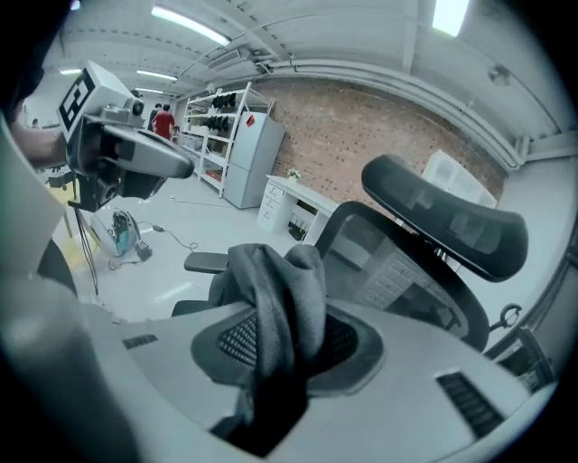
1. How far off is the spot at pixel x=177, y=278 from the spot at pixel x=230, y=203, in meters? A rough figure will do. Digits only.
1.65
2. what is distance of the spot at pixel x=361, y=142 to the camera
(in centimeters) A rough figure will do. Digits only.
152
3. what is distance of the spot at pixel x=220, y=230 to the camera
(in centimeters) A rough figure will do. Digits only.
160
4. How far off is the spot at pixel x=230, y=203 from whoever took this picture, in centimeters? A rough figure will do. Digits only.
229
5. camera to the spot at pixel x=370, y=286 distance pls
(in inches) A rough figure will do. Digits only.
12
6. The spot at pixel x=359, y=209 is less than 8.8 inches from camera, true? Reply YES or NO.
NO.
